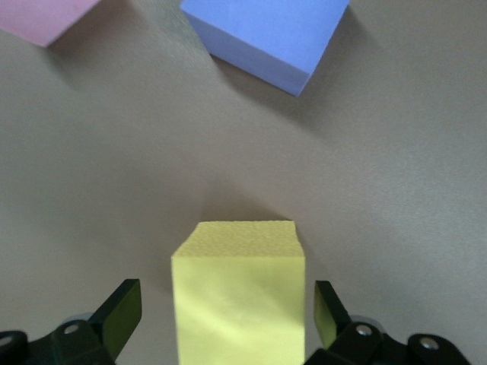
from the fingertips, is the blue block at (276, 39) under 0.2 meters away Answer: Yes.
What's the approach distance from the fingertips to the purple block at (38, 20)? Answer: Ignoring sideways offset, the purple block at (38, 20) is ahead of the fingertips along the approach axis by 0.009 meters.
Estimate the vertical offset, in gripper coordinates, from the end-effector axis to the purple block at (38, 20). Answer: The gripper's vertical error to the purple block at (38, 20), expressed in its own frame, is 0.152 meters up.
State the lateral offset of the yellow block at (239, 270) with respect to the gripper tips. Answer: The left/right gap between the gripper fingers and the yellow block at (239, 270) measures 0.007 meters to the right.
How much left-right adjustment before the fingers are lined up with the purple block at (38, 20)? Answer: The lateral offset of the purple block at (38, 20) from the gripper fingertips is 0.103 meters to the left.
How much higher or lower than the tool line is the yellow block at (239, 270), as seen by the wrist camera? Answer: On the wrist cam picture, the yellow block at (239, 270) is away from where the fingers aim, vertically, by 0.028 meters up.
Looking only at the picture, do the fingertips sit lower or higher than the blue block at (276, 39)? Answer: In the picture, the fingertips appear lower than the blue block at (276, 39).
